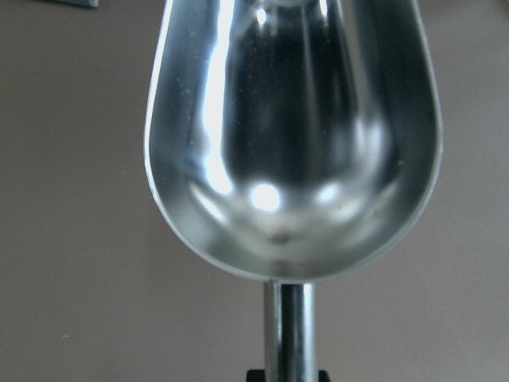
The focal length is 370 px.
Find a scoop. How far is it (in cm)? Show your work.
Location: (294, 129)
Endpoints: (152, 191), (430, 191)
Size in pixels = 430 - 152 = 278 px
Actual size ≈ 10.0 cm
Distance = focal length · actual size / size in pixels = 370 · 10.0 / 278 = 13.3 cm
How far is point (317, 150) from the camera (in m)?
0.143
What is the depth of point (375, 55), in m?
0.150
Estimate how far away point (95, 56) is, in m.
0.326
